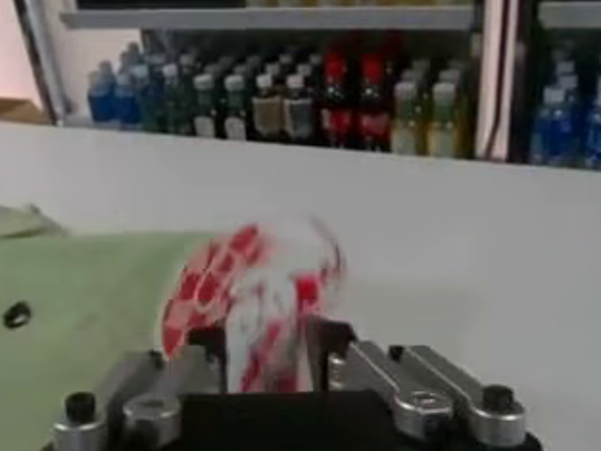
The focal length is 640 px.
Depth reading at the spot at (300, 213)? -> Roughly 41.4 cm from the viewpoint.
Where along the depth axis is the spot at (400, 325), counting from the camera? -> About 32.0 cm.
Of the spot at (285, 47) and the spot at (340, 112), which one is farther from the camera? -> the spot at (285, 47)
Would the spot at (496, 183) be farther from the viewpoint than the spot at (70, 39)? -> No.
